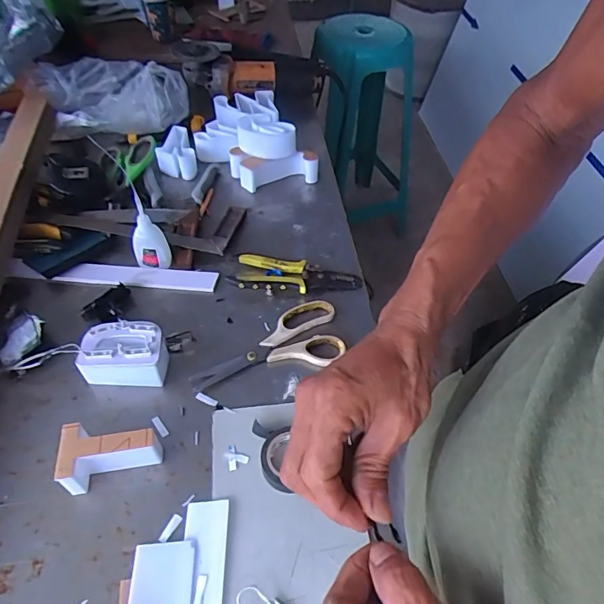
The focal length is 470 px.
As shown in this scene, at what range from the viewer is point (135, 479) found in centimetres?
46.2

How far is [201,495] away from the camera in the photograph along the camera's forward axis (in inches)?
17.77

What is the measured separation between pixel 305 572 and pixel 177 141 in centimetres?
66.3

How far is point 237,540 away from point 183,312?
0.930ft

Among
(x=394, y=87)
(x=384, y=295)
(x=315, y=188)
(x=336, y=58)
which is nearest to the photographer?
(x=315, y=188)

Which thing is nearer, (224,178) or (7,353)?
(7,353)

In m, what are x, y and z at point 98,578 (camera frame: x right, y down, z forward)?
(-0.173, 0.235, 0.410)

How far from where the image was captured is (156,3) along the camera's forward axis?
3.230 feet

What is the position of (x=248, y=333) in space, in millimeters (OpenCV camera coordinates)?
(-64, 38, 575)

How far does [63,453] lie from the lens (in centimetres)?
43.1

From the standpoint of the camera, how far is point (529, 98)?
14.26 inches

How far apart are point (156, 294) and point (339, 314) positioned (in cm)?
23.6

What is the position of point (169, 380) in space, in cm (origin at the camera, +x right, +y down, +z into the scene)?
(-14.8, 8.8, 53.5)

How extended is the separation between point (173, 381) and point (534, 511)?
40.3cm

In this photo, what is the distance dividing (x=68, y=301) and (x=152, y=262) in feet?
0.367

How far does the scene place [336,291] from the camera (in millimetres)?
619

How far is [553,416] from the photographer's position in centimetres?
23.7

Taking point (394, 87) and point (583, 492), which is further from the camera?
point (394, 87)

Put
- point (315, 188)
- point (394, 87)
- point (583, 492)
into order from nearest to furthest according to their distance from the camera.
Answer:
1. point (583, 492)
2. point (315, 188)
3. point (394, 87)

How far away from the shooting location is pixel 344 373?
0.279 metres

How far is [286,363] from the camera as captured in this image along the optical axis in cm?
55.0

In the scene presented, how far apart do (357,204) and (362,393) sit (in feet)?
5.749

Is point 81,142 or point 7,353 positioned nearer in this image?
point 7,353
